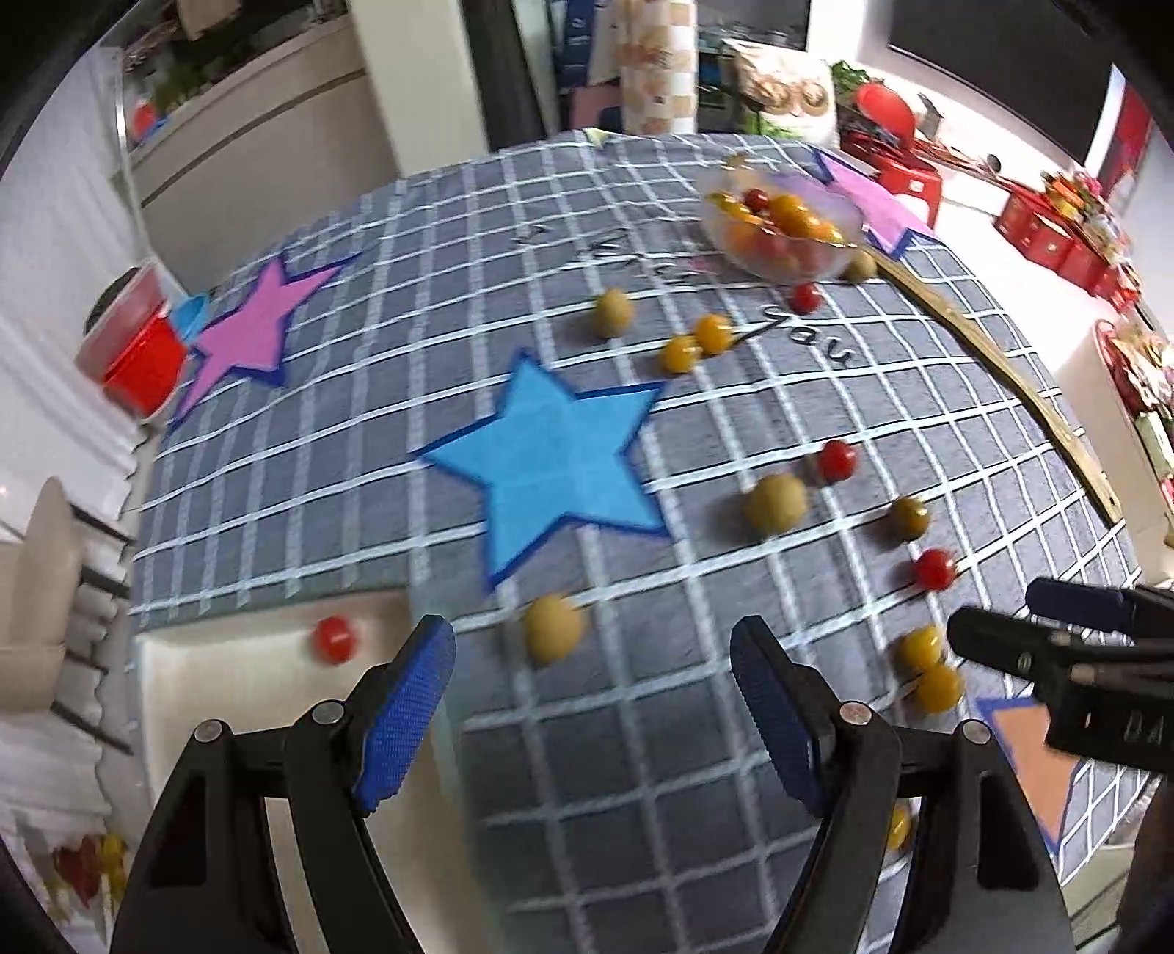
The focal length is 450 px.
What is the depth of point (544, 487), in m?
0.210
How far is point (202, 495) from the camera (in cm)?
22.5
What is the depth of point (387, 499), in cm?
21.3
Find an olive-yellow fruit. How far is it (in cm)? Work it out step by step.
Position in the image: (552, 625)
Opposite edges: (545, 595), (563, 658)
Size in pixels = sqrt((563 - 545)^2 + (658 - 595)^2) = 66 px
True size: about 2.5 cm
Distance = focal length * true size / size in pixels = 450 * 2.5 / 66 = 17.0 cm
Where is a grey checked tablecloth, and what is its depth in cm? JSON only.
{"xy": [455, 241], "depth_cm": 31.1}
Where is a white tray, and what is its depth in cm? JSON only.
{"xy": [242, 705], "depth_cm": 16.6}
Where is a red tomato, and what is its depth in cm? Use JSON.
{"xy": [334, 639], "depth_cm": 16.6}
